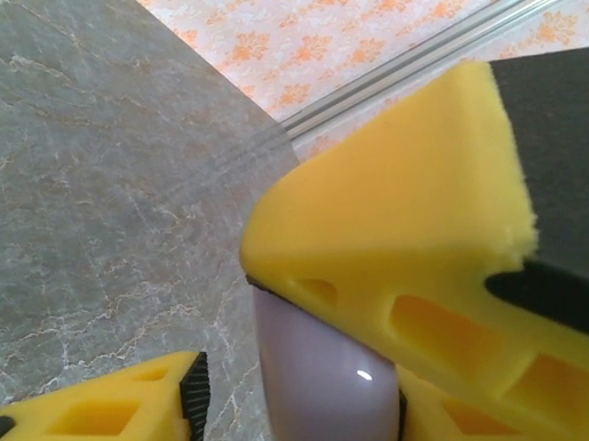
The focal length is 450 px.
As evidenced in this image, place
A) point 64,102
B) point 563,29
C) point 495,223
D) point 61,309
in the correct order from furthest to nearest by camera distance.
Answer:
point 563,29 > point 64,102 > point 61,309 > point 495,223

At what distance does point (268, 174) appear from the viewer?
51.4 cm

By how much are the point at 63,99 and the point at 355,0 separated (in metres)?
0.42

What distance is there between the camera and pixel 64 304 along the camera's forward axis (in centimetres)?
18.4

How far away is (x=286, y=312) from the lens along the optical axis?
0.06 metres

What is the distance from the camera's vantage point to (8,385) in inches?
5.88

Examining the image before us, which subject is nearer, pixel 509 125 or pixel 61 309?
pixel 509 125

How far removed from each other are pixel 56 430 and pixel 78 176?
0.19 meters

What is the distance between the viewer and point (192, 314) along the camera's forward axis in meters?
0.26

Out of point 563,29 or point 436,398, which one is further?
point 563,29

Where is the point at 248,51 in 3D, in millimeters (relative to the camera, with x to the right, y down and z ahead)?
(-58, -213, 559)

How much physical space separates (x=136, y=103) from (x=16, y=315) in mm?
189

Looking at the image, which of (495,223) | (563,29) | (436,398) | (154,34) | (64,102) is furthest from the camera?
(563,29)

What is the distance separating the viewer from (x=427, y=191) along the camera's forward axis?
0.152 feet

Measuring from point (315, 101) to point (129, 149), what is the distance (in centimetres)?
48.3

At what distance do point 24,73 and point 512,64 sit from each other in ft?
0.78

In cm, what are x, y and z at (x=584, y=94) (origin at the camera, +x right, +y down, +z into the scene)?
(3.4, -1.5, 5.2)

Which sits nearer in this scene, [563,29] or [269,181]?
[269,181]

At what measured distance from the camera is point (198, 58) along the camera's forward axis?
1.537 ft

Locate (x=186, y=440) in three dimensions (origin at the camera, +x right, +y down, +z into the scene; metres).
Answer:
(-0.019, 0.039, 0.080)

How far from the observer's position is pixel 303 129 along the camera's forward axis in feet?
2.40

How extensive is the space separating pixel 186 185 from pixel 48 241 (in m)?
0.14

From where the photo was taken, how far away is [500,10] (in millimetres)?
634
